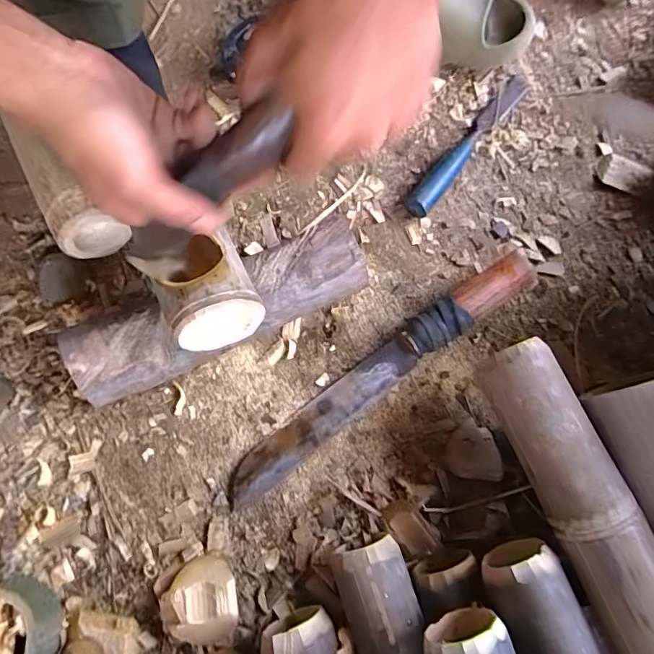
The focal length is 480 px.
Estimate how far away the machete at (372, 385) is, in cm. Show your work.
Edges: (229, 493), (524, 258)
Actual span ~ 35.0 cm
Span in the image = sqrt((524 - 229)**2 + (493 - 258)**2) = 377 px
Depth = focal length * actual span / span in the image = 480 * 35.0 / 377 = 44.6 cm
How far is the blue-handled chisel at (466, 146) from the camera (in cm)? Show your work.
Edges: (523, 77), (408, 214)
Actual span ~ 19.5 cm
Span in the image = sqrt((523 - 408)**2 + (214 - 77)**2) = 179 px
Depth = focal length * actual span / span in the image = 480 * 19.5 / 179 = 52.3 cm
